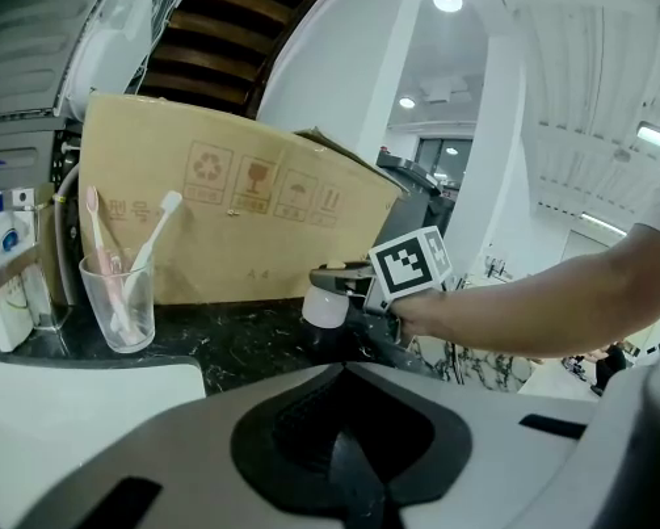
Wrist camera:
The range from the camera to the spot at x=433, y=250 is 203 mm.
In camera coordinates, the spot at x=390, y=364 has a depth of 266 mm.
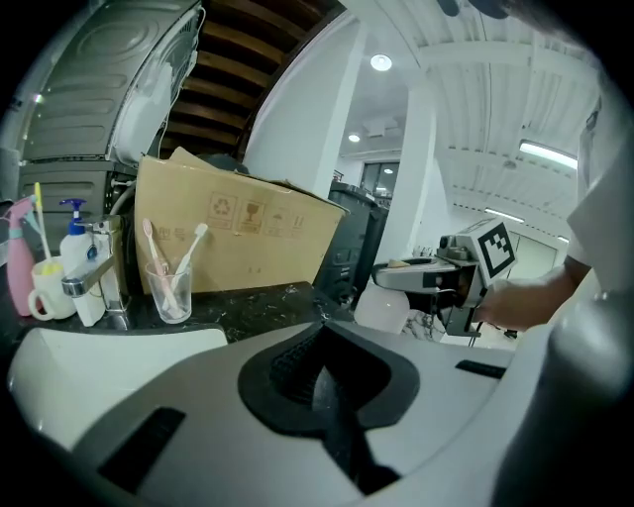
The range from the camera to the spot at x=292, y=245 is 406 mm.
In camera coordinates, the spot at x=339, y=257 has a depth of 1068 mm.
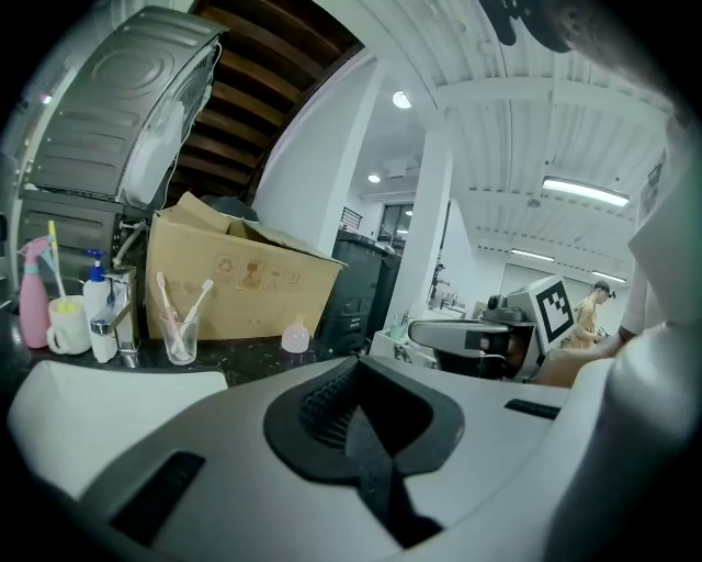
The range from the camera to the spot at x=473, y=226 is 3443 mm.
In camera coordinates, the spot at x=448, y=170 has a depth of 1228 mm.
